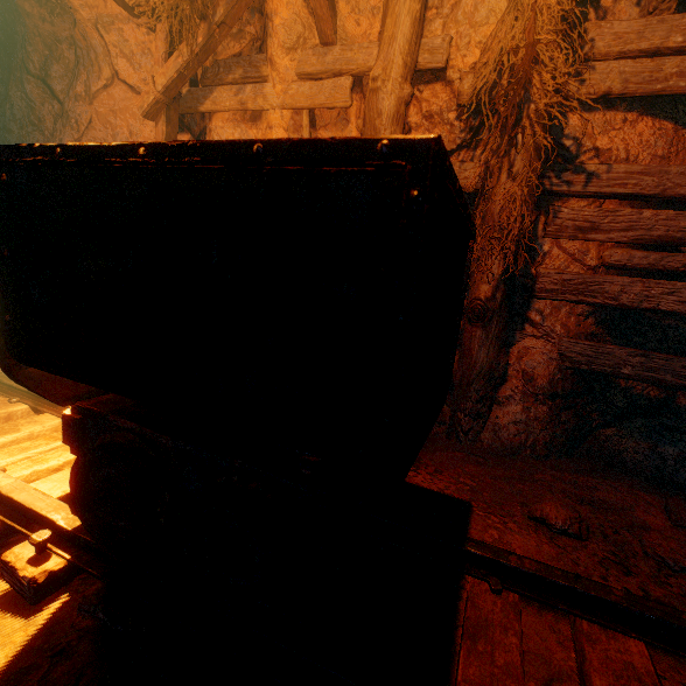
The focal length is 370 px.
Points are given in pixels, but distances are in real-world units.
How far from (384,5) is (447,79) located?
0.76m

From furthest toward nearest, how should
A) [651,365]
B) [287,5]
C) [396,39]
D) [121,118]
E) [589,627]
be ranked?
[121,118] > [287,5] > [396,39] > [651,365] > [589,627]

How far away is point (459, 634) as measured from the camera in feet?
4.51

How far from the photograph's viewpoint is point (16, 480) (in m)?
1.72

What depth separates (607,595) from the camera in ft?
4.65

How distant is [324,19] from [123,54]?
298 centimetres

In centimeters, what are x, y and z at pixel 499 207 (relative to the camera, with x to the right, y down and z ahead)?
(113, -98, 263)

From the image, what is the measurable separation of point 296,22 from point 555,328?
359 cm

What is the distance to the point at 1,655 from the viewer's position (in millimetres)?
1187

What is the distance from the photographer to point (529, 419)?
2951 mm

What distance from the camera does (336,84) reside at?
11.3 ft

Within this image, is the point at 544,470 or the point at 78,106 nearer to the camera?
the point at 544,470

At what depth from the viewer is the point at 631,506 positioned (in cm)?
242

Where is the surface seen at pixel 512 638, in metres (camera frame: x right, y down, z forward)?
(0.59, 1.03, 1.30)

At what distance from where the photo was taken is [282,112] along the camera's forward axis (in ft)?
12.2

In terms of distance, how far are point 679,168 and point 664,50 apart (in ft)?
2.71

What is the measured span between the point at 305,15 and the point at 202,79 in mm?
1331

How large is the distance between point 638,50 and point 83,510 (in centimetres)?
426

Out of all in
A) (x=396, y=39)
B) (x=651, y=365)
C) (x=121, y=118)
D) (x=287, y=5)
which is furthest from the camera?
(x=121, y=118)

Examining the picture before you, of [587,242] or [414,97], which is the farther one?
[414,97]

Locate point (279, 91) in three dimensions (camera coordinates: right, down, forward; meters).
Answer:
(-0.62, -2.48, 3.66)

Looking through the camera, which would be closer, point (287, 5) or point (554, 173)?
point (554, 173)

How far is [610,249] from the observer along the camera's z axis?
280 cm
